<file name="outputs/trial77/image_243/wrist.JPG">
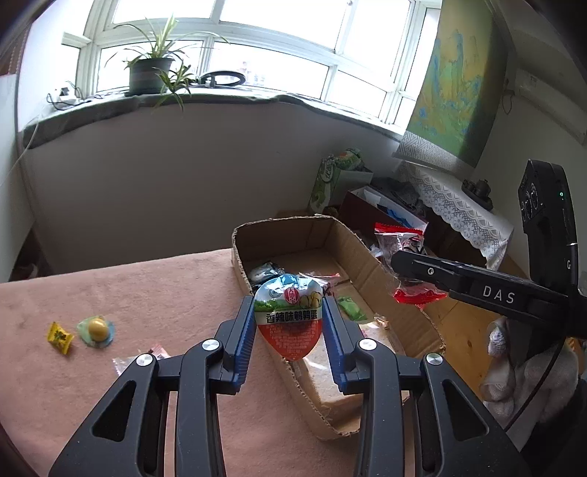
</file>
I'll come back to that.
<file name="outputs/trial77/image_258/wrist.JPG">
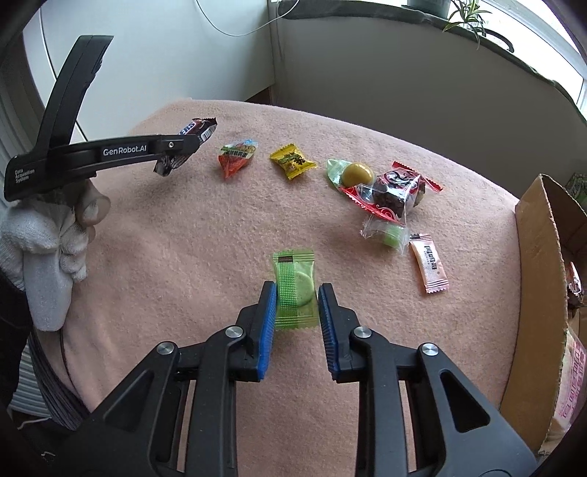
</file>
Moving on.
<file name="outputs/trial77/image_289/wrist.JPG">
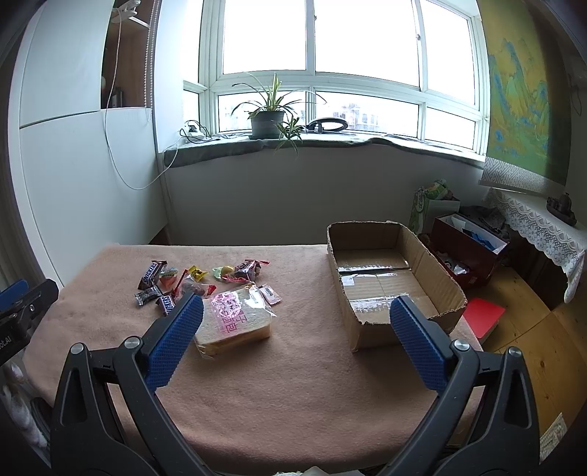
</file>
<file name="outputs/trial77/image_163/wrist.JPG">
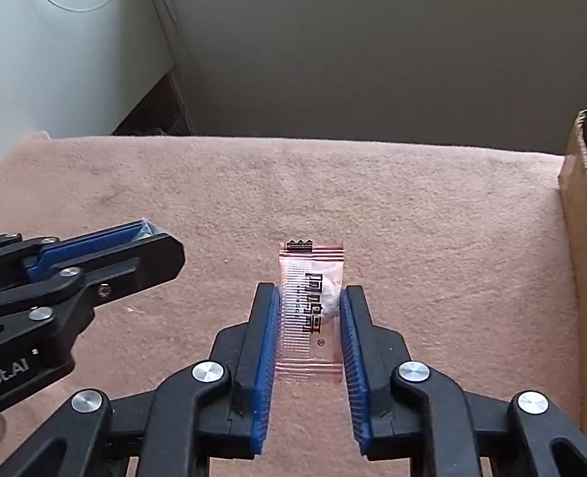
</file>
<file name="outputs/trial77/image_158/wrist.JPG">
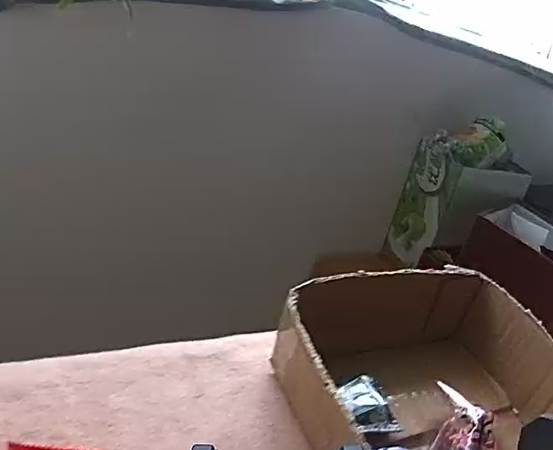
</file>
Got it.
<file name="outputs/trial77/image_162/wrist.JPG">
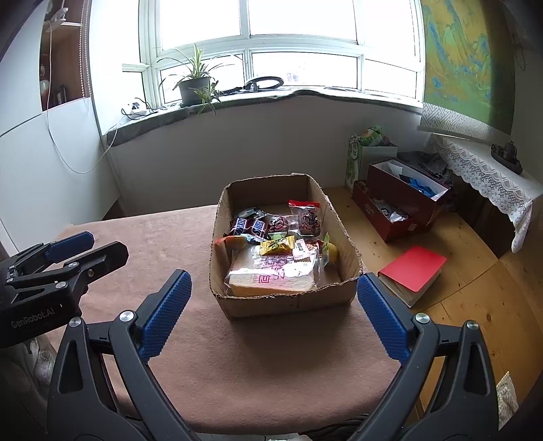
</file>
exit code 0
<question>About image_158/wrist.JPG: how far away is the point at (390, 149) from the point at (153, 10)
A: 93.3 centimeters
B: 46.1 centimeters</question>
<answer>B</answer>
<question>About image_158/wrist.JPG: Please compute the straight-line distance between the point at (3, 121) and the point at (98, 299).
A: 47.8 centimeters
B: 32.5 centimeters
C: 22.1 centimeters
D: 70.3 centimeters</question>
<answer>B</answer>
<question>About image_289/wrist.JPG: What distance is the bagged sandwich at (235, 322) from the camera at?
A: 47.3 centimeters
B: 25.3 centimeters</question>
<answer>B</answer>
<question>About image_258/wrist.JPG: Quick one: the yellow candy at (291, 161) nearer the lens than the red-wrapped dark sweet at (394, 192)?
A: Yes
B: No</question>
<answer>B</answer>
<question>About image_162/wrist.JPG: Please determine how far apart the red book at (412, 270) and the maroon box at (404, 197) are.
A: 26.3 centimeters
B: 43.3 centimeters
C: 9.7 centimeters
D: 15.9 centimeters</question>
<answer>A</answer>
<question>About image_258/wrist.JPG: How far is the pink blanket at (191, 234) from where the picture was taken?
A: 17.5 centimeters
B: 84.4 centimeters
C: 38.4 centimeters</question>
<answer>A</answer>
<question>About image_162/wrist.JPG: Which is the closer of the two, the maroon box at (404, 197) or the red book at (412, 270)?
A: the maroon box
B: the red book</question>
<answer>B</answer>
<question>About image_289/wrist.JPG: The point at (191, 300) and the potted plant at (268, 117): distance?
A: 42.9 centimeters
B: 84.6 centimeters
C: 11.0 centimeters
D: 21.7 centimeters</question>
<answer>B</answer>
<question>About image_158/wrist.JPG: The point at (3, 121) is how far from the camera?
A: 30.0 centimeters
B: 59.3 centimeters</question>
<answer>B</answer>
